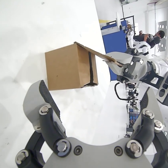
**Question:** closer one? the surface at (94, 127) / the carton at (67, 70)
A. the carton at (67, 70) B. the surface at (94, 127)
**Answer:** A.

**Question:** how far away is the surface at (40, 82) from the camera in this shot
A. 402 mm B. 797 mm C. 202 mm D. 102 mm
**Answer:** D.

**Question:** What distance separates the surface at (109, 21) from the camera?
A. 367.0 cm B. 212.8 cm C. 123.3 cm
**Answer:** A.

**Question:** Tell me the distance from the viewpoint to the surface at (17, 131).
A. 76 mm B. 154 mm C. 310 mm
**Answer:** B.

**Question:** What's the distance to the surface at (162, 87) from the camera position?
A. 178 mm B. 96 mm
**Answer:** A.

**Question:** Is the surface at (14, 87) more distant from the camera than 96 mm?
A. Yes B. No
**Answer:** A.

